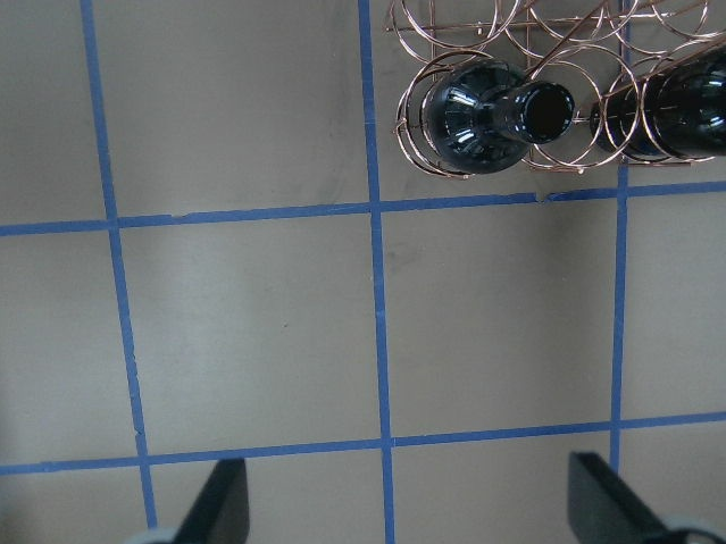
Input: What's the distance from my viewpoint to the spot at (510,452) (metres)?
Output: 0.547 m
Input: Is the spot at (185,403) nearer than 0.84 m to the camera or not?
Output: yes
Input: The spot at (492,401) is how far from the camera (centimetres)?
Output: 53.7 cm
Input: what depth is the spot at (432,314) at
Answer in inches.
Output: 20.4 in
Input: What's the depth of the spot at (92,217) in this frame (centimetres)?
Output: 49.2 cm
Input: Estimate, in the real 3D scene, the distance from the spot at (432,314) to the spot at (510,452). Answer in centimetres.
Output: 17.1 cm
